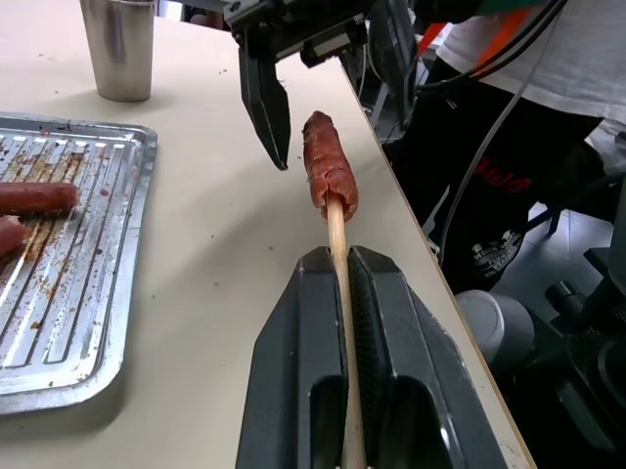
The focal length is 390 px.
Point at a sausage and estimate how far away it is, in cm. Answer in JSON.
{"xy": [327, 166], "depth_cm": 13.3}
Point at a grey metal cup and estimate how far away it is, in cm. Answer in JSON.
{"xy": [118, 24], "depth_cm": 34.1}
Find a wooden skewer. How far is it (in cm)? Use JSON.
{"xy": [350, 434], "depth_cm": 6.8}
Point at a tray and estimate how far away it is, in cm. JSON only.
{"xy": [66, 288], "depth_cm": 18.9}
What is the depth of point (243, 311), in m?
0.205
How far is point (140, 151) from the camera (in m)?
0.300
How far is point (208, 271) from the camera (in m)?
0.223
